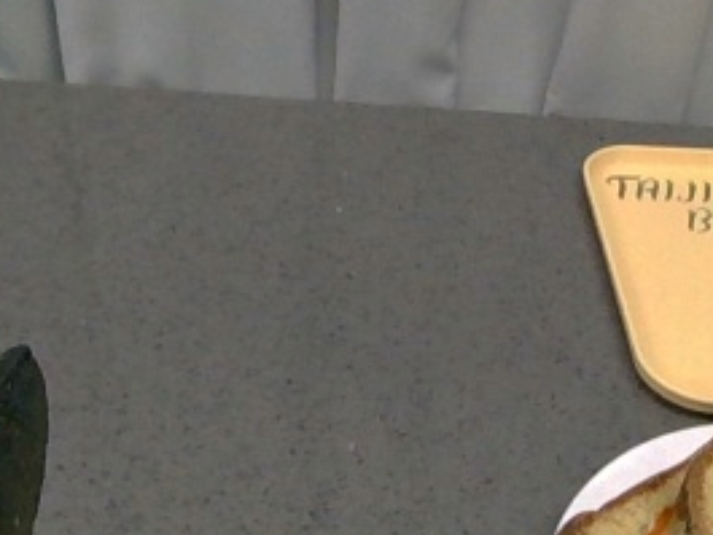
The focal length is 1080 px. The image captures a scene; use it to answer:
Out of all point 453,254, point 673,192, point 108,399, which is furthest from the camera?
point 673,192

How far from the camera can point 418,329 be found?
0.54 meters

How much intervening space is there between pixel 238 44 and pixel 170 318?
0.24 meters

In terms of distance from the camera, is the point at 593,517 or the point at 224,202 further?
the point at 224,202

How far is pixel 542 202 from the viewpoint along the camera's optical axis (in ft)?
2.12

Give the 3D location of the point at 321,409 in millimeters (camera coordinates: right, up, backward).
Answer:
(-16, -64, -495)

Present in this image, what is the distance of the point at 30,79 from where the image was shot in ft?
2.44

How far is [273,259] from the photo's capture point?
585 millimetres

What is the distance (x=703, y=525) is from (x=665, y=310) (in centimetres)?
22.3

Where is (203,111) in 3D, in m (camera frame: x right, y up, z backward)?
(-0.102, 0.105, -0.716)

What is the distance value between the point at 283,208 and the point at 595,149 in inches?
8.49

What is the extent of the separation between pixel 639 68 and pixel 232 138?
269 mm

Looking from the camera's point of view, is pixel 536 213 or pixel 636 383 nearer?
pixel 636 383

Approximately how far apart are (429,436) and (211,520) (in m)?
0.10

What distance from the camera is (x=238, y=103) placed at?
0.73 m

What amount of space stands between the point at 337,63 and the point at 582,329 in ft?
0.88

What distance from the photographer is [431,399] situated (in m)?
0.50

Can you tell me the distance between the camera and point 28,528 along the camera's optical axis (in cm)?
9.8

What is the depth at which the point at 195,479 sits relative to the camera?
0.46 metres

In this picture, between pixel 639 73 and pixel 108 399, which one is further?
pixel 639 73

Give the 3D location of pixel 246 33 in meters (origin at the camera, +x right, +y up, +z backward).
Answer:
(-0.073, 0.155, -0.705)

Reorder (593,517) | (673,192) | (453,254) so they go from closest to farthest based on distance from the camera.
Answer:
(593,517) → (453,254) → (673,192)

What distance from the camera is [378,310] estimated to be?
1.820 ft
